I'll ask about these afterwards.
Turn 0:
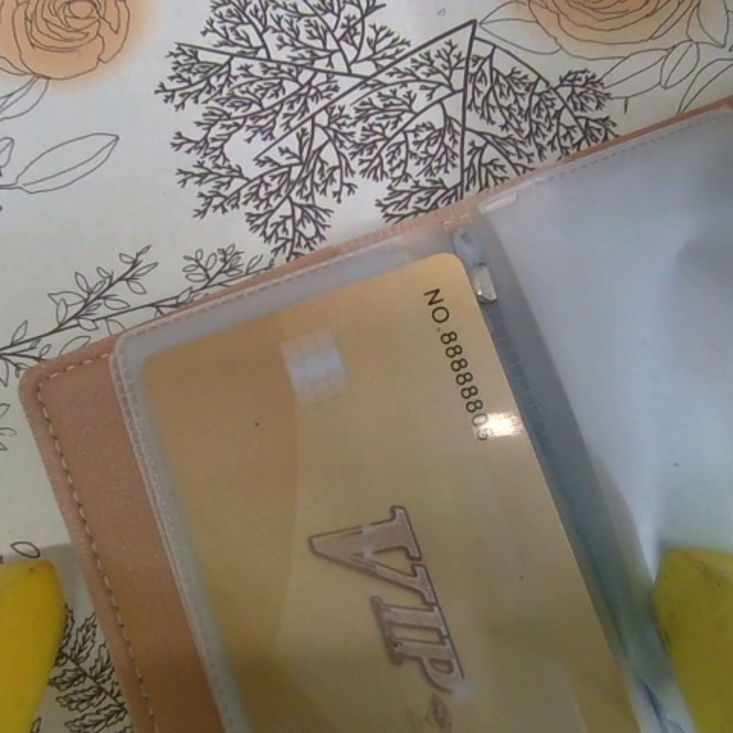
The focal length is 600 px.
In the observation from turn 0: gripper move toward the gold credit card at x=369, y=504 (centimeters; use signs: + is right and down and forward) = [0.2, -1.1, 0.7]
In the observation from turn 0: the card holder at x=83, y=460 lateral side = left
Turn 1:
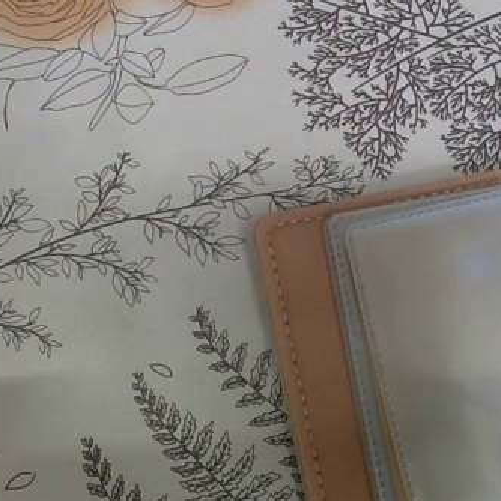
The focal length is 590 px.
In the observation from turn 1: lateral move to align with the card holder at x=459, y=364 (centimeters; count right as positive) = 5.2
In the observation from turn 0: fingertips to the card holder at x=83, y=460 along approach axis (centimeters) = 1.3
